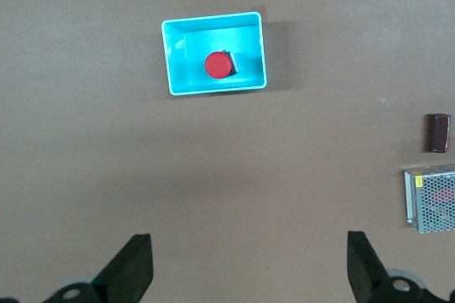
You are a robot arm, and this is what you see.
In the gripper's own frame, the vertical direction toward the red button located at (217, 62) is up.
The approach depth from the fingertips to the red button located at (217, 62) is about 32 cm.
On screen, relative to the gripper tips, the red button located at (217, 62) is higher.
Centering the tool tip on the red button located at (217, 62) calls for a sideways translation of 7 cm to the left.
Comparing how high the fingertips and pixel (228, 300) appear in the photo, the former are higher.
